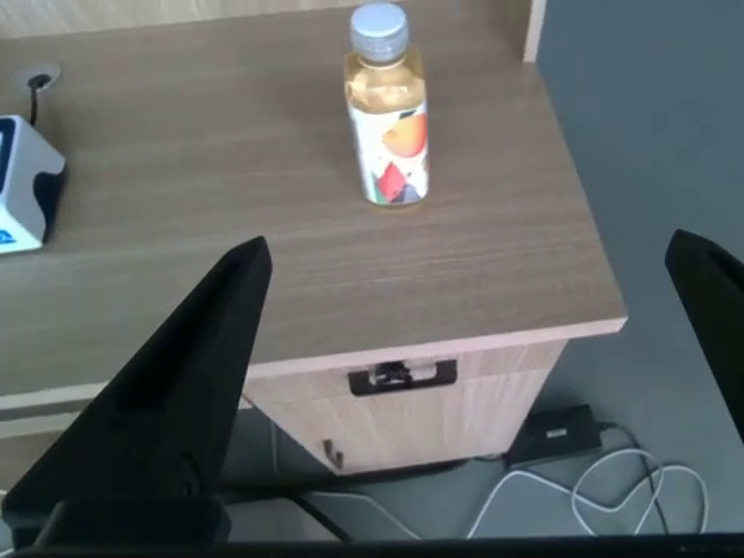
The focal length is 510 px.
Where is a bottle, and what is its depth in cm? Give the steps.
Location: (385, 70)
Opposite edges: (350, 107), (425, 102)
Size in the image = sqrt((425 - 350)^2 + (107 - 102)^2) = 75 px
Physical size: about 5.9 cm
Depth = focal length * physical size / size in the image = 510 * 5.9 / 75 = 40.1 cm
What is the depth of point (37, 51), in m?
0.624
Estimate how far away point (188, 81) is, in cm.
59.4
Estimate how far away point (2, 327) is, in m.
0.428
